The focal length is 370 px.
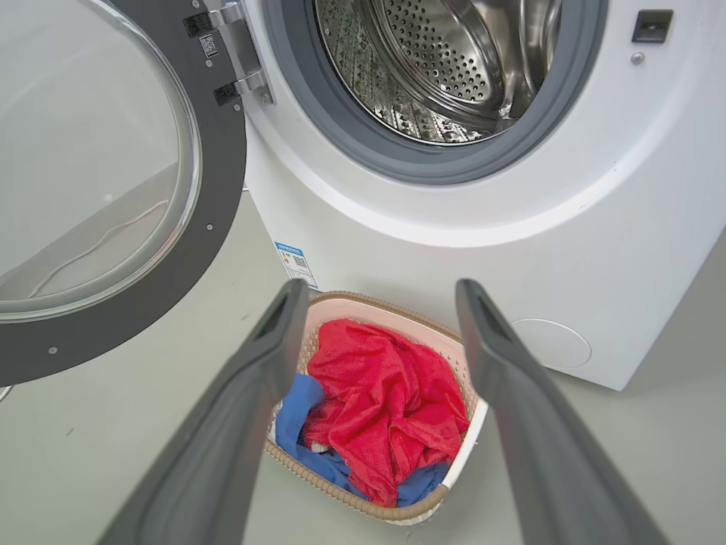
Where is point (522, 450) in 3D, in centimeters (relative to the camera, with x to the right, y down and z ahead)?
(3.0, 3.4, 6.9)

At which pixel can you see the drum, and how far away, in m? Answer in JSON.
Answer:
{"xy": [437, 67], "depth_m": 0.716}

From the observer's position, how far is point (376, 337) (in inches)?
21.51

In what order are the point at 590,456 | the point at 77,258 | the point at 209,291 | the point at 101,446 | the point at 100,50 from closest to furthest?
the point at 590,456, the point at 100,50, the point at 77,258, the point at 101,446, the point at 209,291

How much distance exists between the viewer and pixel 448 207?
1.501ft

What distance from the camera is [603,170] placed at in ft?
1.10

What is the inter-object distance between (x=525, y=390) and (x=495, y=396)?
0.01 meters

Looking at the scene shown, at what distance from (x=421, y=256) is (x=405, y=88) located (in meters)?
0.42

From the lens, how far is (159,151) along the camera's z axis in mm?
420

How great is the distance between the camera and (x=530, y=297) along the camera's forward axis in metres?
0.47

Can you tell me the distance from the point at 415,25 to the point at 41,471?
1033 millimetres

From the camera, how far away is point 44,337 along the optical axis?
1.251ft

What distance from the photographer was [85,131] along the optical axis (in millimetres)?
372

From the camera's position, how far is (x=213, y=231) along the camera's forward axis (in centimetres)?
48.5

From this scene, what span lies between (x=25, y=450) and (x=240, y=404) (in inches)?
34.59

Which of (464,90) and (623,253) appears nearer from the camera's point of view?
(623,253)

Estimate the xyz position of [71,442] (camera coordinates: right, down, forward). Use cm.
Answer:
(-51.4, 30.0, 65.6)

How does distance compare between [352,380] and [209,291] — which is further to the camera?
[209,291]
